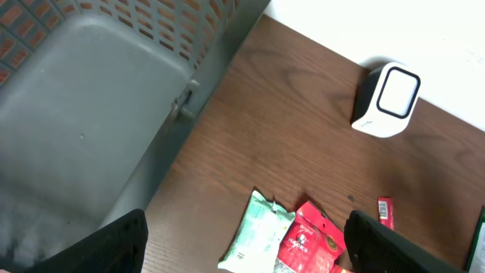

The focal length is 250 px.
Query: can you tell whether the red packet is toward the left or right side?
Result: right
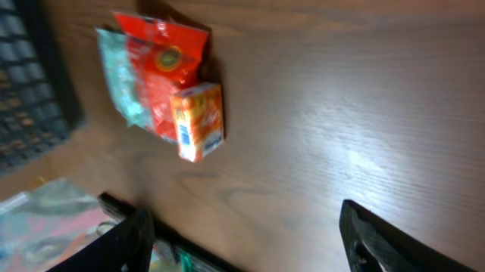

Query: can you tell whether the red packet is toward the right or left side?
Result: left
